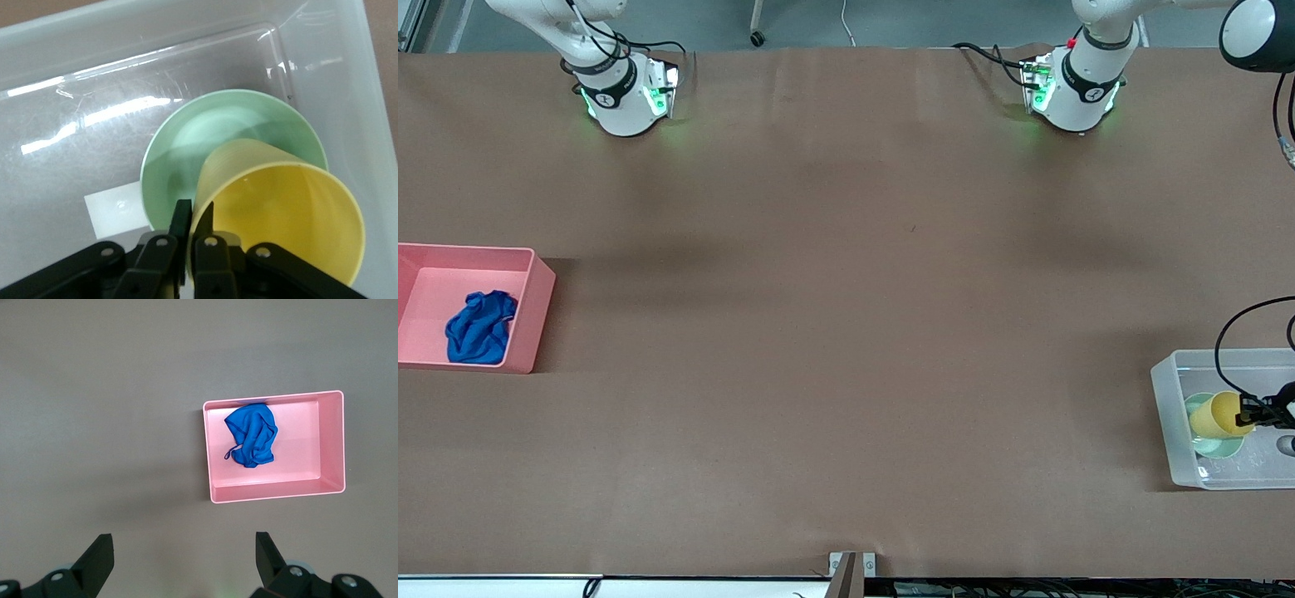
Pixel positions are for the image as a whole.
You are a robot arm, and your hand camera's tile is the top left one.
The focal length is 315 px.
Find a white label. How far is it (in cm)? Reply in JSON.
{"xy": [114, 210], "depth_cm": 24.5}
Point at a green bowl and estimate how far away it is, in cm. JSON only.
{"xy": [219, 133], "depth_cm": 23.5}
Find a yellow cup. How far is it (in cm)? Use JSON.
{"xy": [292, 218], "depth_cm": 18.9}
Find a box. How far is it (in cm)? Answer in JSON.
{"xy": [357, 19], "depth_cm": 14.3}
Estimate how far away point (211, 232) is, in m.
0.130
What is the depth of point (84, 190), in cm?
24.3
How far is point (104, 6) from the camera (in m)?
0.138
